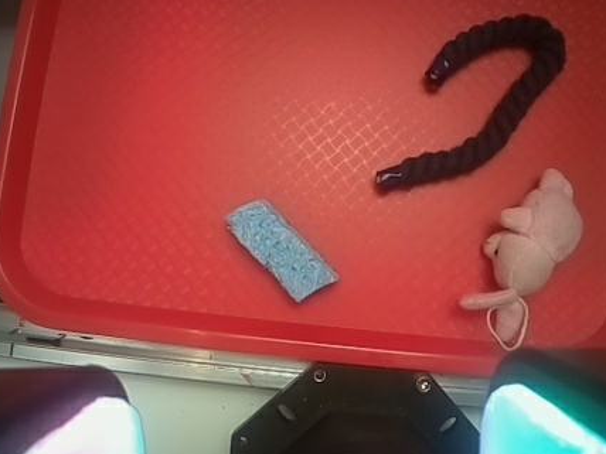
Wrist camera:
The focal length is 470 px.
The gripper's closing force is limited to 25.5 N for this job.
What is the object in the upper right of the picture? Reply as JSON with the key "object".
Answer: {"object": "rope"}
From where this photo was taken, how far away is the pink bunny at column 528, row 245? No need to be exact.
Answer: I'd estimate 26 cm.
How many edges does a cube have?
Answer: 12 edges
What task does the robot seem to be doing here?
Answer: Picking up small objects
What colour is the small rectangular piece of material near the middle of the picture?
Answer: Light blue
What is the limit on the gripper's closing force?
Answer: 25.5 N
